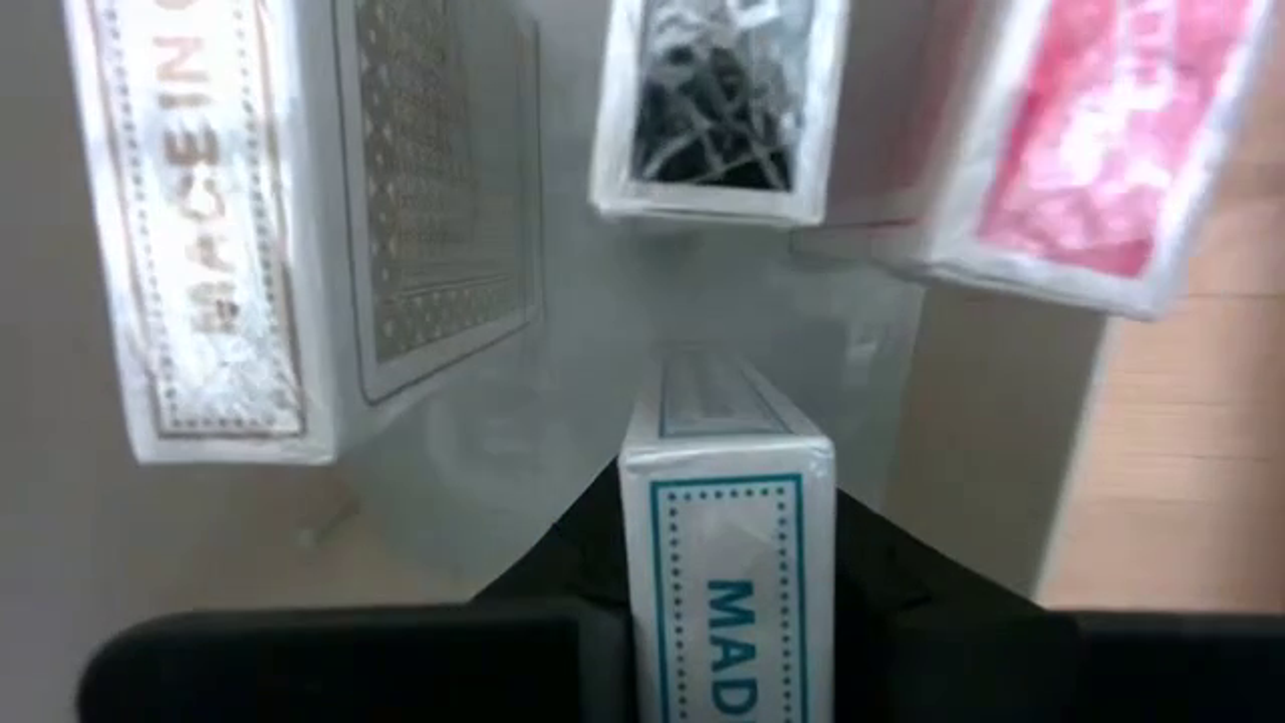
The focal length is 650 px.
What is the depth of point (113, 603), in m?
0.160
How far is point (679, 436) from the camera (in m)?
0.062
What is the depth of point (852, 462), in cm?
14.4
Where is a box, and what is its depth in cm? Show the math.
Location: (725, 458)
Edges: (627, 535), (834, 535)
Span in the image = 834 − 627 = 207 px
Real span ≈ 1.9 cm
Depth = focal length × real span / span in the image = 650 × 1.9 / 207 = 6.0 cm
